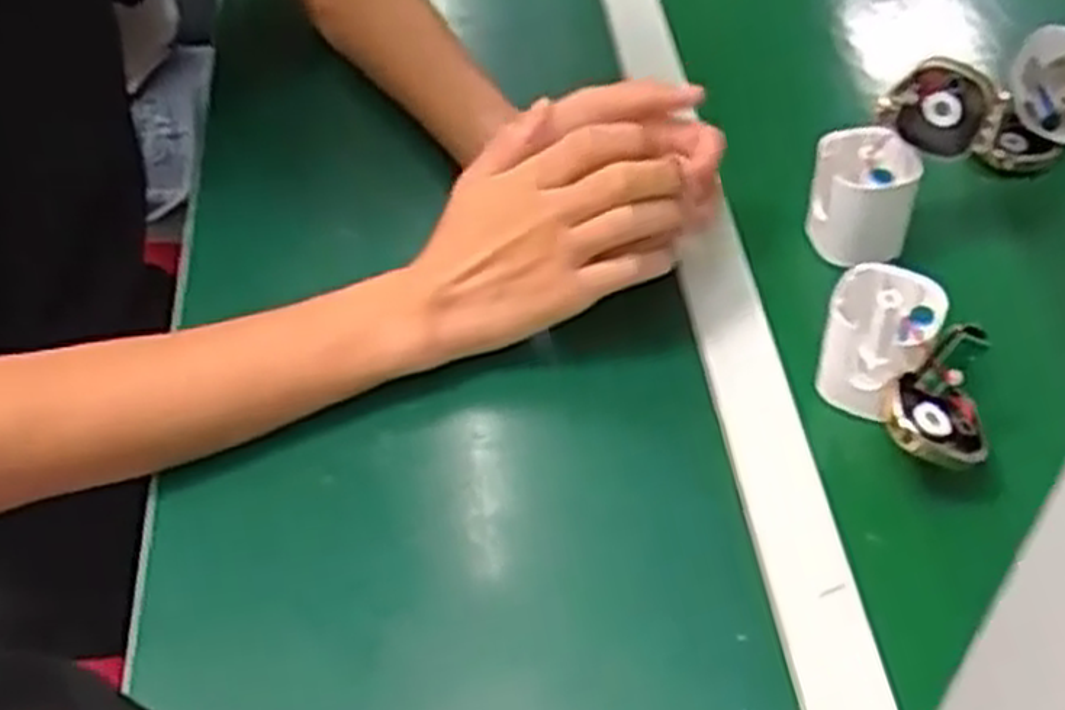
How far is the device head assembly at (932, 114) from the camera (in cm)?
62.4
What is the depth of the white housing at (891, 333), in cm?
58.6
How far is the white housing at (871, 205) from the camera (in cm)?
65.2
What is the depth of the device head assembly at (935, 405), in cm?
54.1
